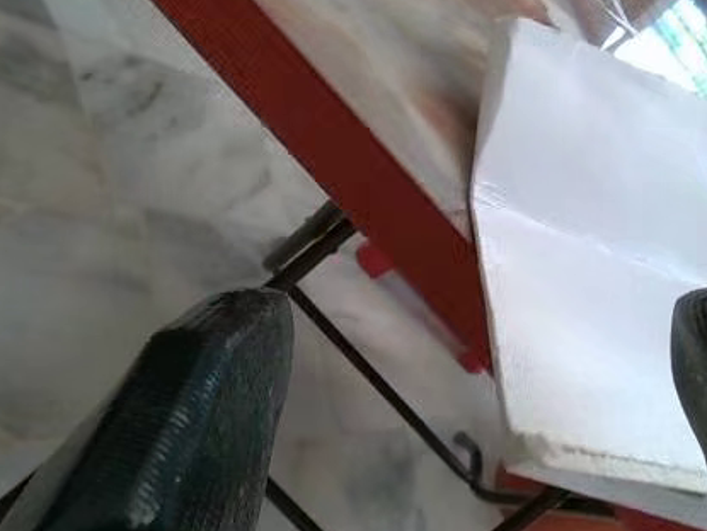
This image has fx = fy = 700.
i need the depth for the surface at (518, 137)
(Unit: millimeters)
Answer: It's 154 mm away.
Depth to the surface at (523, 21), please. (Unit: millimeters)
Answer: 166 mm.
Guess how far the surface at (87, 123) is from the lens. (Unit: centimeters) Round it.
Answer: The camera is 103 cm from the surface at (87, 123).
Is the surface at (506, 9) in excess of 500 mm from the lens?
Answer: no
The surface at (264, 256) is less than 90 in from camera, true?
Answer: yes
